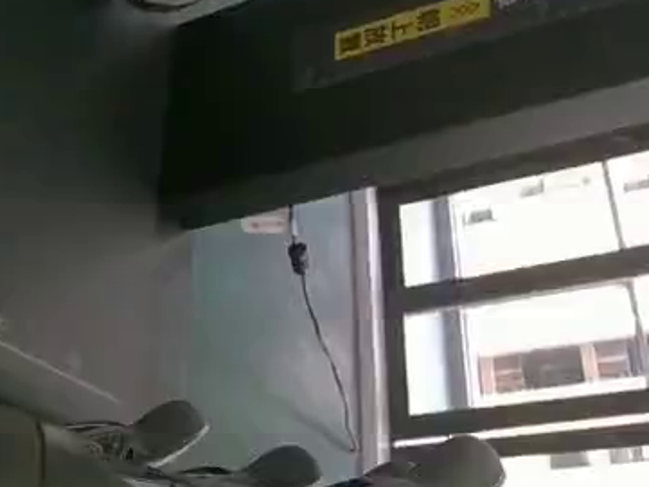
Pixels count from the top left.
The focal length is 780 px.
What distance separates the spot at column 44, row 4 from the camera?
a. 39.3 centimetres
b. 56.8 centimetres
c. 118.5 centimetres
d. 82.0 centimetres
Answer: a
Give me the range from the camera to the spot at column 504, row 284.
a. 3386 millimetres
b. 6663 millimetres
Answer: a
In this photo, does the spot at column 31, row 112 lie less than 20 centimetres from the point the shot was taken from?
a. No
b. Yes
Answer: a
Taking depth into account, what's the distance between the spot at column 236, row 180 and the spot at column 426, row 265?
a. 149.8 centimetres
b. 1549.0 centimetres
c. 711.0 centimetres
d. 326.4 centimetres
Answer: d
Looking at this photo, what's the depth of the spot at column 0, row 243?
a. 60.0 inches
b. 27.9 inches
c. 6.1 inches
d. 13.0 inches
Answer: d
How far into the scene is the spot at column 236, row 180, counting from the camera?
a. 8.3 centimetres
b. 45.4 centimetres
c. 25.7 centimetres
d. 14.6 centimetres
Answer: b
